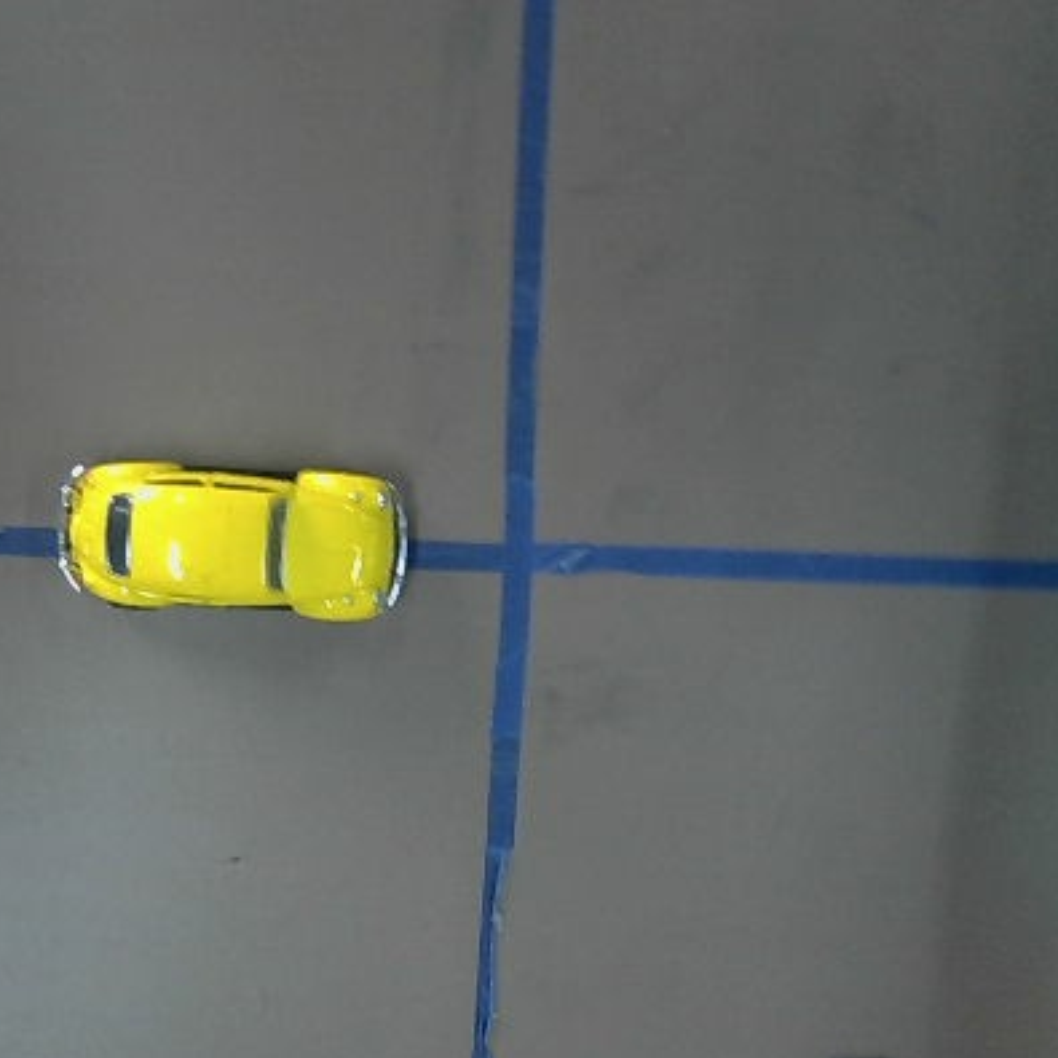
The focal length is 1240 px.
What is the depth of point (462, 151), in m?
0.404
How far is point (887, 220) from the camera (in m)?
0.406
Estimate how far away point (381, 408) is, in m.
0.418
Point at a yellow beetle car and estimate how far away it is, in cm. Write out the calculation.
Pixel: (309, 542)
Edge pixels: (57, 533), (405, 548)
Apparent span = √((405 − 57)² + (548 − 533)²) = 348 px
Physical span ≈ 11.6 cm
Distance from the camera = focal length × physical span ÷ apparent span = 1240 × 11.6 ÷ 348 = 41.3 cm
